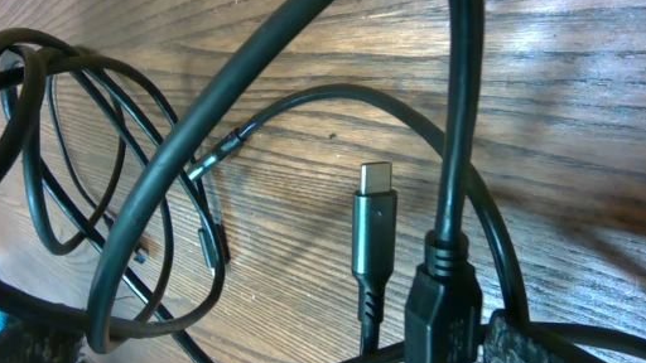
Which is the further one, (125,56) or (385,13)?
(125,56)

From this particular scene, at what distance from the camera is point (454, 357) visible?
91mm

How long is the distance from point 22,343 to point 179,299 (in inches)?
8.51

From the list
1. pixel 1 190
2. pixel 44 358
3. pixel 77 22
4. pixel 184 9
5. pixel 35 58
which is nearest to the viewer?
pixel 44 358

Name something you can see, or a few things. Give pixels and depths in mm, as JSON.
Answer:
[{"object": "larger plug", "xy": [440, 319], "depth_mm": 87}, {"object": "USB-C plug", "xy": [374, 212], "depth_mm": 100}]

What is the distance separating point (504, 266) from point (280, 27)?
0.073 meters

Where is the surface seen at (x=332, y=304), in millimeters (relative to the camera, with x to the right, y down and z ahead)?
(4, 54, 182)

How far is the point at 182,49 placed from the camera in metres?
0.193

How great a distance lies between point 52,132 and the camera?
333 millimetres

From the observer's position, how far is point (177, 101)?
0.208m

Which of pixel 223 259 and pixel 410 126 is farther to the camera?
pixel 223 259

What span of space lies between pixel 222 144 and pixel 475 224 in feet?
0.374

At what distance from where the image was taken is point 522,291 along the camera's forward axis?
9.7 cm

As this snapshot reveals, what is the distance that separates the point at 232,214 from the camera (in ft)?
0.681

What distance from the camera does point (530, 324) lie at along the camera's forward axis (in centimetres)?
8.7

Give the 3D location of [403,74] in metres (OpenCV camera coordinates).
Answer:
(0.025, -0.034, 0.131)

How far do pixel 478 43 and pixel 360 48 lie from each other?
67mm

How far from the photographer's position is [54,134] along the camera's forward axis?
0.332 meters
